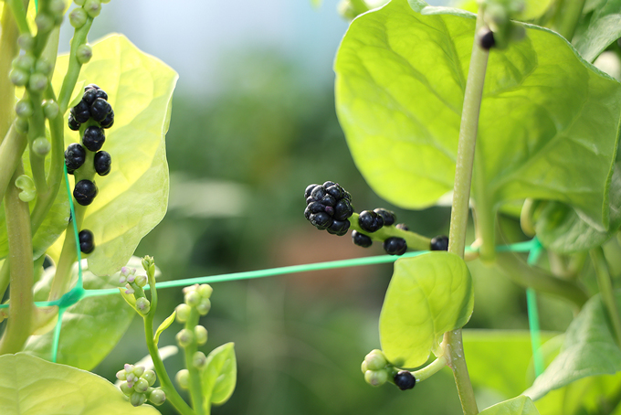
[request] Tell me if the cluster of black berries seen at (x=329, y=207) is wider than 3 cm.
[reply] no
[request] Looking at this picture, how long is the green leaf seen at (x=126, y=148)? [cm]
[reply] approximately 9 cm
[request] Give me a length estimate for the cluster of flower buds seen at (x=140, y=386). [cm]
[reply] approximately 2 cm
